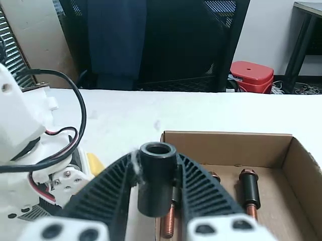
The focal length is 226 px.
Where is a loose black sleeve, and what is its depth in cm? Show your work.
Location: (156, 187)
Edges: (139, 179), (175, 179)
Apparent span = 175 - 139 = 36 px
Actual span ≈ 1.9 cm
Distance from the camera = focal length × actual span / apparent span = 226 × 1.9 / 36 = 11.9 cm
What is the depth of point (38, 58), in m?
1.016
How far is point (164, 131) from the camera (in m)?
0.252
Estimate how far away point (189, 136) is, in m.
0.254
